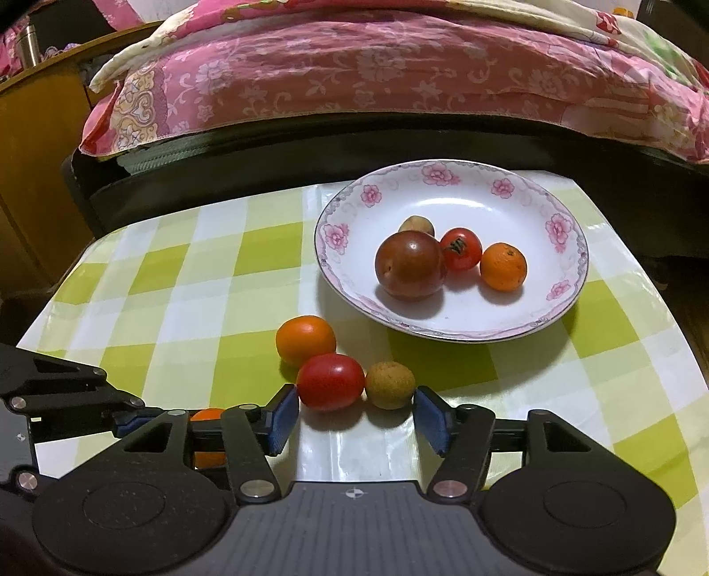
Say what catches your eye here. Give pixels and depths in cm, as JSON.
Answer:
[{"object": "pink floral quilt", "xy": [354, 71], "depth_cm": 23.8}, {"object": "flowered white plate", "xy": [563, 231], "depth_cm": 19.2}, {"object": "orange tomato", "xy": [306, 339], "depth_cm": 16.9}, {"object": "dark plum", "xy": [409, 264], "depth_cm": 17.6}, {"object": "red tomato", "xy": [330, 380], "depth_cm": 13.9}, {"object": "tan longan", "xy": [390, 384], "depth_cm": 14.1}]

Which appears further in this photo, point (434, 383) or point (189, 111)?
point (189, 111)

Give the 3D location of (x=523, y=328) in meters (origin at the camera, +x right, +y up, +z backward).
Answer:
(0.081, -0.008, -0.146)

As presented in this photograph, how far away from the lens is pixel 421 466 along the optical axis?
0.470 feet

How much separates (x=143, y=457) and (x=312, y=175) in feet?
0.98

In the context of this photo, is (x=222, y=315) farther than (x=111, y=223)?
No

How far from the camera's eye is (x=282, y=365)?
0.19 metres

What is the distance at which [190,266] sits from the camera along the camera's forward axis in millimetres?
258

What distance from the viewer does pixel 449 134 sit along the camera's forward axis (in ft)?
0.87

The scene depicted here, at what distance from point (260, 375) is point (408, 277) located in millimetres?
102

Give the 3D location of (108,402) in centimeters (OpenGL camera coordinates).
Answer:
(-11.0, -4.0, -11.0)

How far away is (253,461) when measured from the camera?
0.07 meters

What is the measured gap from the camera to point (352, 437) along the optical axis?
0.517 ft

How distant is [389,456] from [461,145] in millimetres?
274

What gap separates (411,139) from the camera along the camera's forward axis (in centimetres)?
27.3

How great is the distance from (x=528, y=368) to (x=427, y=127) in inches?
9.17

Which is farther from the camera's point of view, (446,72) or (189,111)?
(189,111)

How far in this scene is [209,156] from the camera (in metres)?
0.29
